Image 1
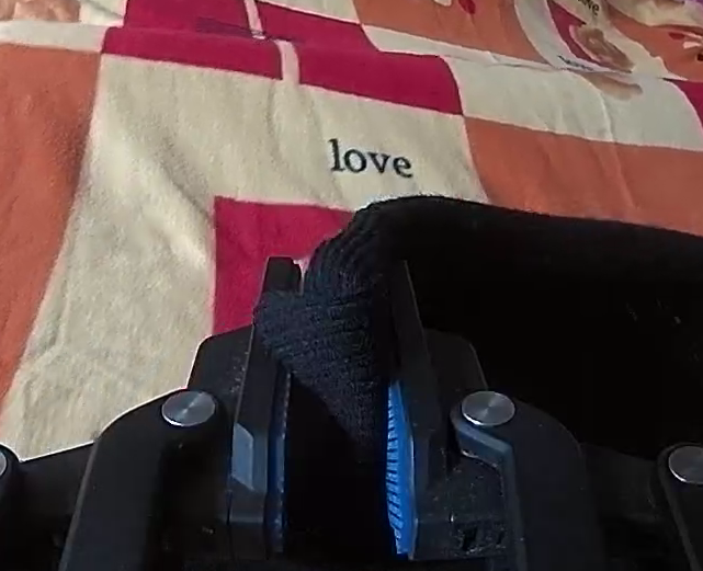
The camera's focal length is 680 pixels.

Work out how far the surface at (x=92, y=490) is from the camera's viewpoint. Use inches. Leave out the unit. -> 2.8
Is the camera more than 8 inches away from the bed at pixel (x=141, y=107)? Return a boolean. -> true
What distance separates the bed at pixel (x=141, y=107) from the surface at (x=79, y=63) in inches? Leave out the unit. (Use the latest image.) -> 2.3
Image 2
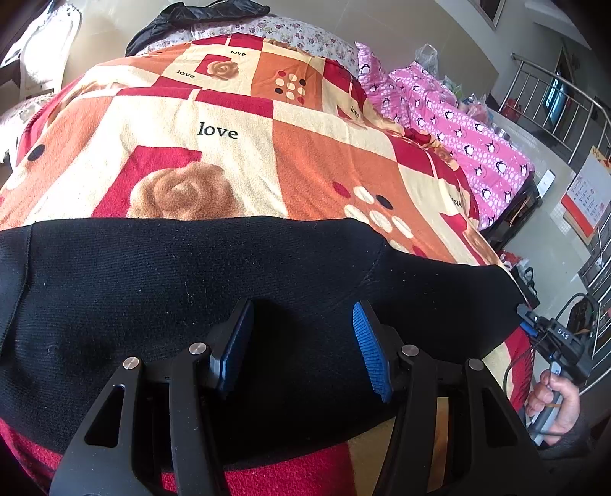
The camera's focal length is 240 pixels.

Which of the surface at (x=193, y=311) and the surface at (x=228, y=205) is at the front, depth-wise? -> surface at (x=193, y=311)
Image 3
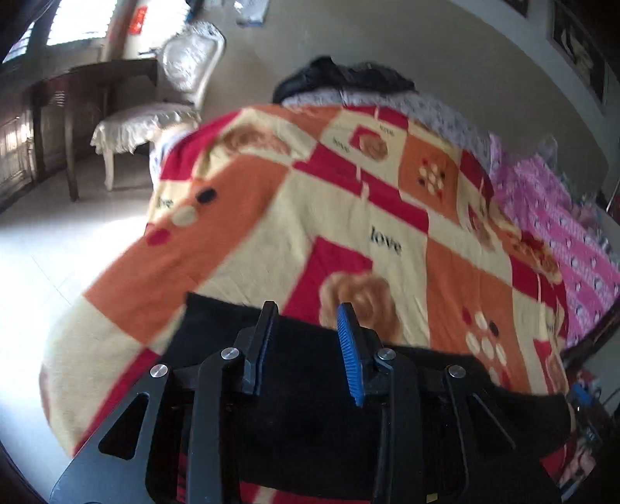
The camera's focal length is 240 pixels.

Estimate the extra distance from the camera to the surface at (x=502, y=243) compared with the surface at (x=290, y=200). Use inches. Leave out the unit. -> 14.3
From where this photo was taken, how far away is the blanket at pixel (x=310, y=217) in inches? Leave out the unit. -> 13.5
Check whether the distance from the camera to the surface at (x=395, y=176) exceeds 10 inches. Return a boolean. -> true
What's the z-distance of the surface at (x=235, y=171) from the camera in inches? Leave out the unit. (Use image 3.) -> 14.1
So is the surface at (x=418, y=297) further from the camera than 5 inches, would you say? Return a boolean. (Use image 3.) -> true
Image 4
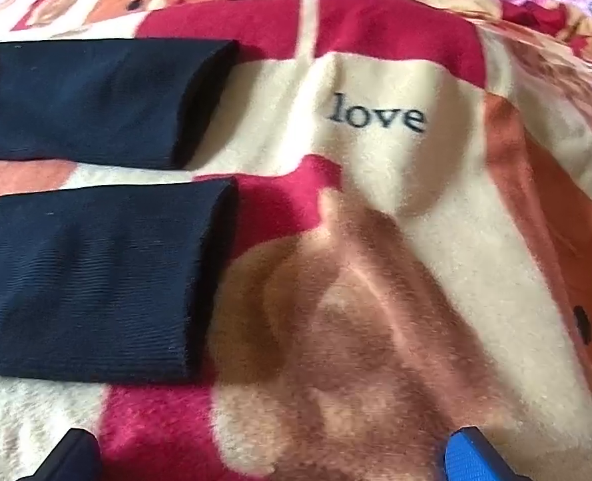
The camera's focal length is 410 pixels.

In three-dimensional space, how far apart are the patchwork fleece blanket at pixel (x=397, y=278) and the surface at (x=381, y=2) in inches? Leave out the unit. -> 9.5
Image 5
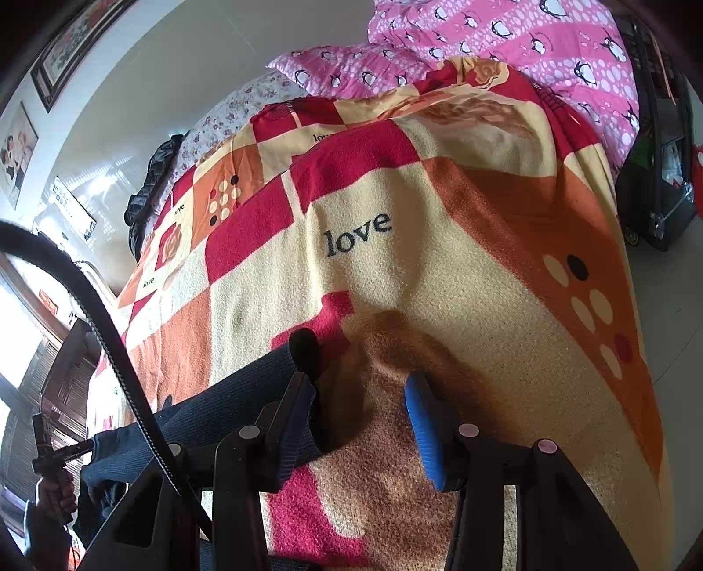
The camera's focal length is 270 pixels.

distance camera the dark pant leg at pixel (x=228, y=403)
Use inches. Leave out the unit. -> 5.5
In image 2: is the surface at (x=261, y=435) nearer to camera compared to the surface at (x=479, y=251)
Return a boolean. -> true
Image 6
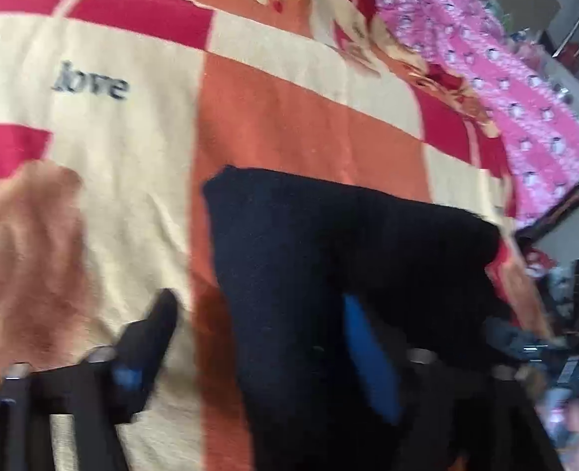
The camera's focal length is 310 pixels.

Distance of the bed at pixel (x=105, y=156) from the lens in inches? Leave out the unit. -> 5.8
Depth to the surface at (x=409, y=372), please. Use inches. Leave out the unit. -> 2.9
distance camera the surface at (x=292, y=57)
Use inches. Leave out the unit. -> 9.6
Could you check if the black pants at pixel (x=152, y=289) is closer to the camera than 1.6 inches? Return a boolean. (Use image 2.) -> false
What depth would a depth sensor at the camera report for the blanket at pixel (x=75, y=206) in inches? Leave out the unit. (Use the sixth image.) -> 5.0
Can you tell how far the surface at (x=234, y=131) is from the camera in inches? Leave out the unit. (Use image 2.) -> 10.9
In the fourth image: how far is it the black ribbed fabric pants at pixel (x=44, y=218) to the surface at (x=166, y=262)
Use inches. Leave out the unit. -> 2.8
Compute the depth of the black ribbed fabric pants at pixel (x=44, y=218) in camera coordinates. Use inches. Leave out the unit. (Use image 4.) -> 6.5
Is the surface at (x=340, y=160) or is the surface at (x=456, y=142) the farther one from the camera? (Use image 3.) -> surface at (x=456, y=142)
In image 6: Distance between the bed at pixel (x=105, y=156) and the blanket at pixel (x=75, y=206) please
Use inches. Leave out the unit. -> 1.4
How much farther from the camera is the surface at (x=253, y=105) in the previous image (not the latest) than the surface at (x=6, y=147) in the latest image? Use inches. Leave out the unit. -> 22.3
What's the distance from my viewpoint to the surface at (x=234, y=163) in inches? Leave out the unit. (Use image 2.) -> 9.9
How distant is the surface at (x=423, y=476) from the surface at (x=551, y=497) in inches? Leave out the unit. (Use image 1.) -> 0.6
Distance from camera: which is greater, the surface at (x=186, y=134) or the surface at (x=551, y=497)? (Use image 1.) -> surface at (x=186, y=134)
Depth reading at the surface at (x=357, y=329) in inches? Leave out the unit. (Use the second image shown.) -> 4.4
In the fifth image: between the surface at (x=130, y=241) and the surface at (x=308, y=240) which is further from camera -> surface at (x=130, y=241)
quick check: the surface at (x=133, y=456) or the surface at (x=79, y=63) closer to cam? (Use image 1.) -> surface at (x=133, y=456)
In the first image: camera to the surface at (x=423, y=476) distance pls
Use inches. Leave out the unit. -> 3.1
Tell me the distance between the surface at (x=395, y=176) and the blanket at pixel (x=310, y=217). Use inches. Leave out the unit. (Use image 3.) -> 18.2
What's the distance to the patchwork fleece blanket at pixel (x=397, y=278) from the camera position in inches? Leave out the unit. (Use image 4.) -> 6.0
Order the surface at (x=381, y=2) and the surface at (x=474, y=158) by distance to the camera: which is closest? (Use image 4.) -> surface at (x=474, y=158)
